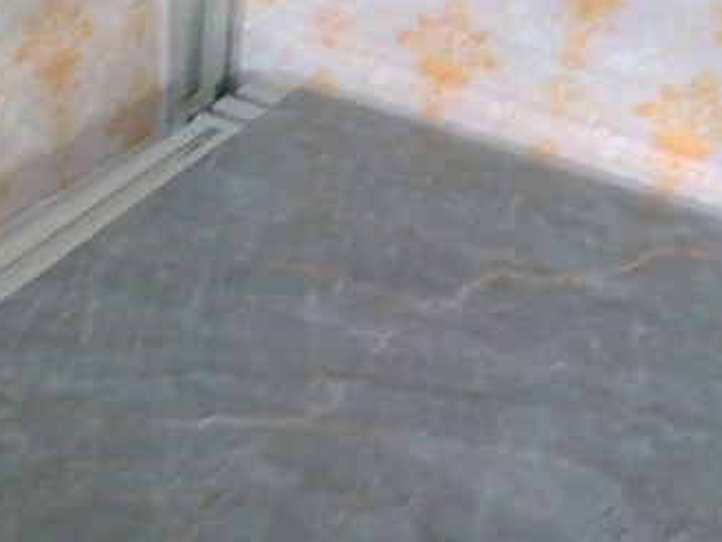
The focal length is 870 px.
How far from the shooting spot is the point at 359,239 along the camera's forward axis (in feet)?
1.304

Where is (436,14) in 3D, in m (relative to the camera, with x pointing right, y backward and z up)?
(0.043, -0.501, 0.144)

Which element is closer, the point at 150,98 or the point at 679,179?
the point at 679,179

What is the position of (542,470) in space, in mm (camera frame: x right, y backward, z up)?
(62, -287, -68)

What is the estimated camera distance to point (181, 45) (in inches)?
20.64

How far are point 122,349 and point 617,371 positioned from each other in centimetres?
19.0

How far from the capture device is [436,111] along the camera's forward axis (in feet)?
1.723

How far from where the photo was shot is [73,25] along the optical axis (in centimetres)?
44.0

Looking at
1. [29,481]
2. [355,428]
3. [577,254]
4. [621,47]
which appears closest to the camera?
[29,481]

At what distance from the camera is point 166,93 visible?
53.4 cm

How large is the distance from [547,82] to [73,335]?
12.02 inches

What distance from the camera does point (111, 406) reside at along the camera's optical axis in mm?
285

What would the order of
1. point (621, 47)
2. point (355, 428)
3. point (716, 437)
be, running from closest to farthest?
point (355, 428)
point (716, 437)
point (621, 47)

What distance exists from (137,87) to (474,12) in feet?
0.636

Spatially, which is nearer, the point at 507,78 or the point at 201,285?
the point at 201,285

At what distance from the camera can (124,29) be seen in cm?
47.7

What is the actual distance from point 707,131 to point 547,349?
0.662 feet

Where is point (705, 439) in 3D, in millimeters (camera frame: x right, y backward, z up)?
(128, -312, -63)

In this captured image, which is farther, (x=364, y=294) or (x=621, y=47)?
(x=621, y=47)

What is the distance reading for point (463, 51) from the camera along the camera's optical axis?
0.505 metres

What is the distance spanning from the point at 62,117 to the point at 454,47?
0.217m

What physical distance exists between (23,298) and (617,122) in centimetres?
32.9

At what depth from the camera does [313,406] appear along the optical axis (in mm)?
299
